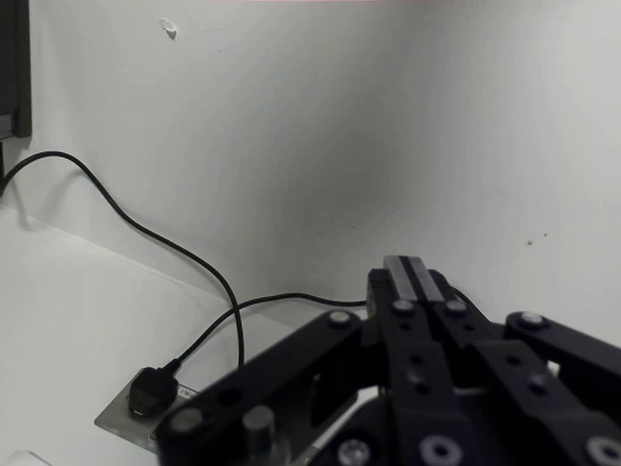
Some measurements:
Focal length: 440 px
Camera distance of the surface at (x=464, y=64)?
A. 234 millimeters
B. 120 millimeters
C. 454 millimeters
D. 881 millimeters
C
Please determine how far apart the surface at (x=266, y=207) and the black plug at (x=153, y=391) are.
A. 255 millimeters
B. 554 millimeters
A
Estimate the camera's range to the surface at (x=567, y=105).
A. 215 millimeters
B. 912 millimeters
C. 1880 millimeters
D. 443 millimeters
D
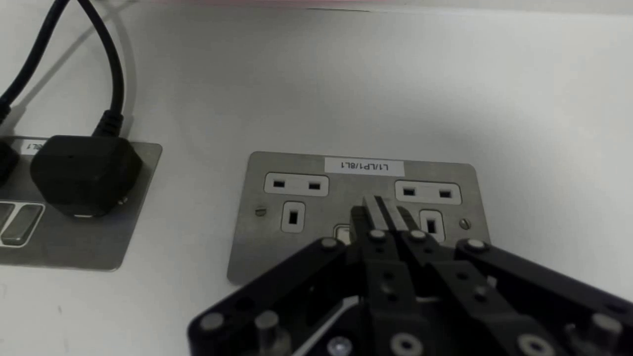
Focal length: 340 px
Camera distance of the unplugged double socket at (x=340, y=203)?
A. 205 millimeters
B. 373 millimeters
A
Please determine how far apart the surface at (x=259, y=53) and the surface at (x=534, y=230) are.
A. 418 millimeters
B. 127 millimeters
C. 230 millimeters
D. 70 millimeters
C
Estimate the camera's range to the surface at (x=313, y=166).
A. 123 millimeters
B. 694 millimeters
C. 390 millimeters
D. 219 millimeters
D
